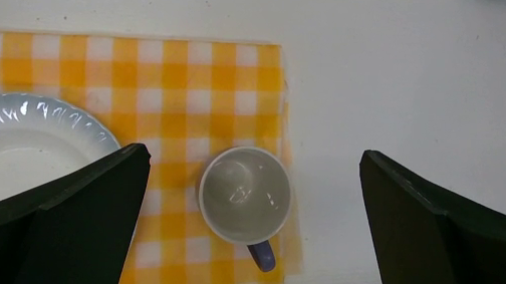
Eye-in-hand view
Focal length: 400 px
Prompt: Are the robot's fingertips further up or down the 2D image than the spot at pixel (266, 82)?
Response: down

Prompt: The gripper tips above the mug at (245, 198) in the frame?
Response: yes

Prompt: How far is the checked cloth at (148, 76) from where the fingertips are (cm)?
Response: approx. 28.0 cm

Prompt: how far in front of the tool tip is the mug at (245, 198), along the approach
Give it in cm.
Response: approx. 10.1 cm

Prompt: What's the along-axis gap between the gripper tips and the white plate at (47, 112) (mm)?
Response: approx. 141 mm

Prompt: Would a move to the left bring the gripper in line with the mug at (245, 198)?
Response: yes

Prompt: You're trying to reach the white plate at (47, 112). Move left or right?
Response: left

